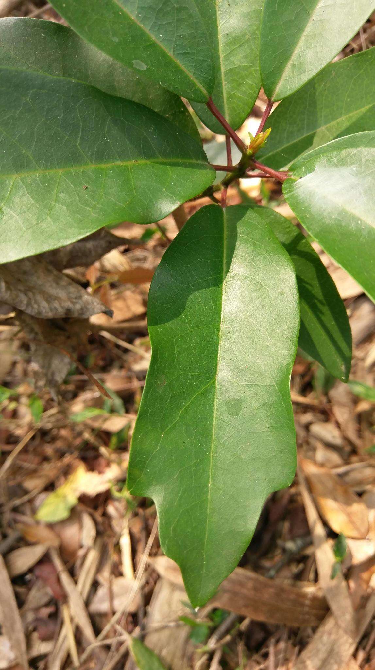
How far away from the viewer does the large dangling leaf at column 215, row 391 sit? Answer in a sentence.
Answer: It's roughly 0.184 m from the lens.
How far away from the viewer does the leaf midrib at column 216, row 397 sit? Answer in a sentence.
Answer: It's roughly 0.184 m from the lens.
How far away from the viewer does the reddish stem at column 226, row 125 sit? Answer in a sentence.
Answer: It's roughly 0.203 m from the lens.
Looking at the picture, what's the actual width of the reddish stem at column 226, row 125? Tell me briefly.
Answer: Maybe 0.002 m.
